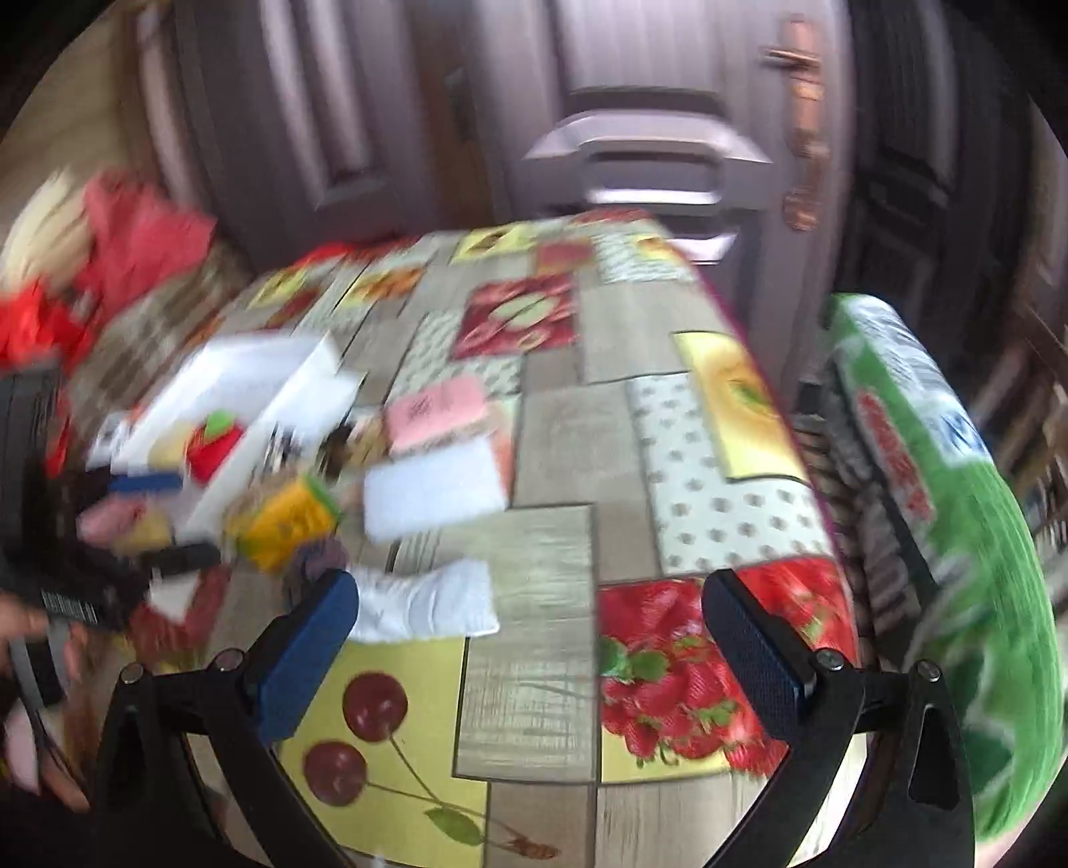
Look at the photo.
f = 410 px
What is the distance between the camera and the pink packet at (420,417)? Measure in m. 0.278 m.
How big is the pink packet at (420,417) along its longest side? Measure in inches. 2.9 in.
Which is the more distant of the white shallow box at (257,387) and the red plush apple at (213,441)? The white shallow box.
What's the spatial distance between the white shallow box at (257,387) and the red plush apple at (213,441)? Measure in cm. 15.4 cm.
